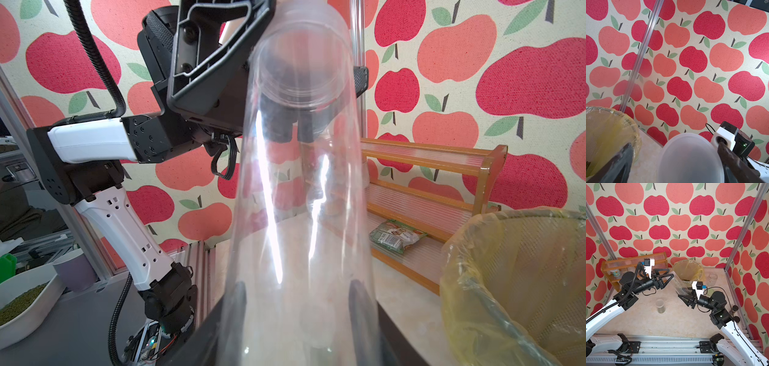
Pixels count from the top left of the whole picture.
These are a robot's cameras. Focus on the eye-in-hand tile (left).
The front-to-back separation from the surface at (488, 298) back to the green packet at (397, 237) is 41.1 centimetres.
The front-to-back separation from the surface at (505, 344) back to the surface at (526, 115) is 28.4 centimetres.
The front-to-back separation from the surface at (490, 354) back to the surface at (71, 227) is 41.3 centimetres.
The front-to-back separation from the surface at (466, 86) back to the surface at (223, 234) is 29.2 centimetres.
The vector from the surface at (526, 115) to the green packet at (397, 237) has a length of 37.9 centimetres.
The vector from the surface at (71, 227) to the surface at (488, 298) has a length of 90.2 centimetres.
